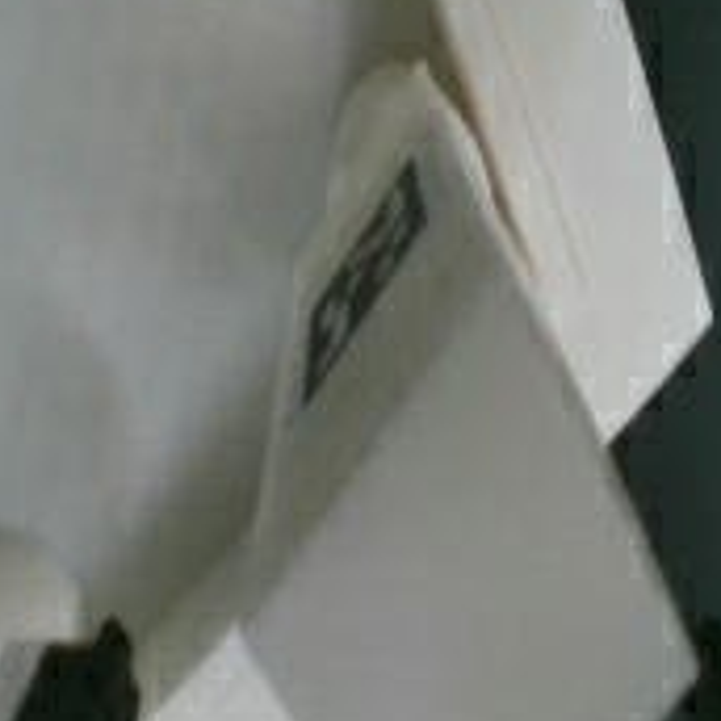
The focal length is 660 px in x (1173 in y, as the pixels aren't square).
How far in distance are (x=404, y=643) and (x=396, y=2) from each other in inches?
4.02

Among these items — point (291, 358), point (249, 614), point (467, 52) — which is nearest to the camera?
point (249, 614)

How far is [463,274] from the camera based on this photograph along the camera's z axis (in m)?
0.060

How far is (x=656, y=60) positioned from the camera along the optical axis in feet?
0.500

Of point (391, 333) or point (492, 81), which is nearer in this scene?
point (391, 333)

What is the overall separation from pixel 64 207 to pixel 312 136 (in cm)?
5.7

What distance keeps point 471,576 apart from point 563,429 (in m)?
0.011

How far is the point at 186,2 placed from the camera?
143mm

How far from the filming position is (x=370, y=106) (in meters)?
0.135

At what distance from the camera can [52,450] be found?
163 millimetres

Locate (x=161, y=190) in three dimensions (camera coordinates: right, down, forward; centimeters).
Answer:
(-4.5, -2.2, 15.1)

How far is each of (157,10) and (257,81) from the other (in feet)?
0.074

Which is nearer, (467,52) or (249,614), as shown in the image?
(249,614)

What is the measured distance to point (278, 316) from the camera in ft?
0.520

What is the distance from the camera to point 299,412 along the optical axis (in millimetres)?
79

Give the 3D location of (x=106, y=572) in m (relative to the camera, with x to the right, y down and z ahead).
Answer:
(-0.065, 0.030, 0.171)

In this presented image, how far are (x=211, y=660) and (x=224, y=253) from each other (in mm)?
52

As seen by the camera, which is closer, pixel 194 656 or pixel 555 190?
pixel 555 190

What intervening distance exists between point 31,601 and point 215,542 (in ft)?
0.140

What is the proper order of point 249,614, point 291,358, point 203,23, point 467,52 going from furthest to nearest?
point 203,23 > point 467,52 > point 291,358 > point 249,614

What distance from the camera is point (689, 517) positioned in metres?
0.179

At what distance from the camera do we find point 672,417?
0.564ft

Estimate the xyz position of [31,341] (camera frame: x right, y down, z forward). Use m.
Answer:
(-0.077, -0.003, 0.157)
